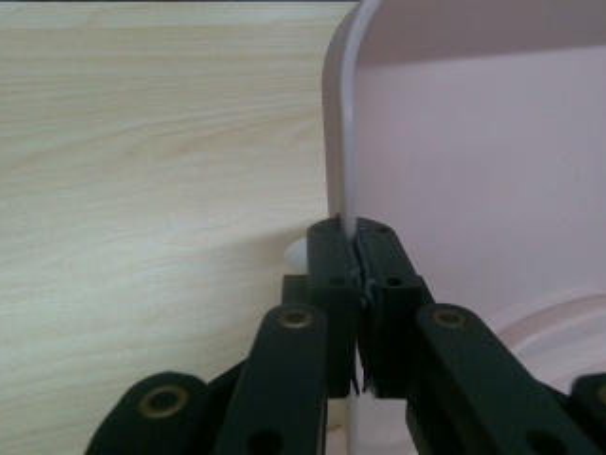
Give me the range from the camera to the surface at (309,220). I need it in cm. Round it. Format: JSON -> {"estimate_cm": 29}
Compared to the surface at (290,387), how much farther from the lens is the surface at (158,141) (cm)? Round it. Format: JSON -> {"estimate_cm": 21}
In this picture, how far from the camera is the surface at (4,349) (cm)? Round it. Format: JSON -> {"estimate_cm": 23}
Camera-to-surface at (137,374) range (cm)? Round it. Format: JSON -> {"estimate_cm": 24}
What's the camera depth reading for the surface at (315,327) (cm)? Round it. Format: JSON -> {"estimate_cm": 7}
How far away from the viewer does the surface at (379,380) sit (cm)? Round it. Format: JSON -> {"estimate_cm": 8}
